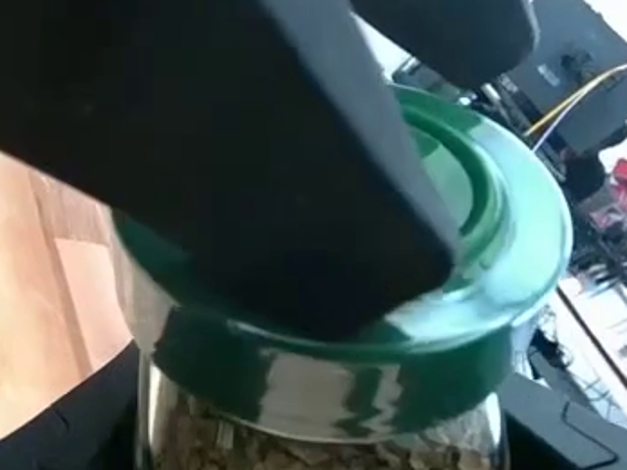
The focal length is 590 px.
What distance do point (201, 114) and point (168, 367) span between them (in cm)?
2.8

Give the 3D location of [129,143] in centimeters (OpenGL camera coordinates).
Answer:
(-1.4, 0.7, -4.5)

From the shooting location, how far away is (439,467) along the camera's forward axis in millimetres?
68

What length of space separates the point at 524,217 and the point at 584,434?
0.086 feet

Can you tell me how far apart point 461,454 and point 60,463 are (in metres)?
0.04

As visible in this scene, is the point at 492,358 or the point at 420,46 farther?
the point at 420,46

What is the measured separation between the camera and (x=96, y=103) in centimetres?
4.3

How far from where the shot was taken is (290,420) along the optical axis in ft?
0.20

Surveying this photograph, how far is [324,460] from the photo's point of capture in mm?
66

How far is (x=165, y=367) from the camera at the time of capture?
60 mm

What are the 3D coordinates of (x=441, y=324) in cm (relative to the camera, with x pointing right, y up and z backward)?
(1.2, -0.8, -5.7)

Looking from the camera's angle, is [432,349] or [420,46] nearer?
[432,349]

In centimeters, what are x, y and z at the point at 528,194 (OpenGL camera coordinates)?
(2.4, 0.4, -7.0)

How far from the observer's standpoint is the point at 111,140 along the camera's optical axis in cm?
4.5

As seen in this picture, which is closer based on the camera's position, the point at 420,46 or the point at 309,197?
the point at 309,197

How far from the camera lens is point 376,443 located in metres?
0.07

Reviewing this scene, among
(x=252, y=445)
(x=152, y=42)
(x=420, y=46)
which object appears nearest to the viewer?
(x=152, y=42)

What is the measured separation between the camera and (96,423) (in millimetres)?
66

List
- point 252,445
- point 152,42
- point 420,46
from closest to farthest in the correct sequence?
1. point 152,42
2. point 252,445
3. point 420,46

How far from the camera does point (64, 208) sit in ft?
1.43

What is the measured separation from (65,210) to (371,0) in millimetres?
388
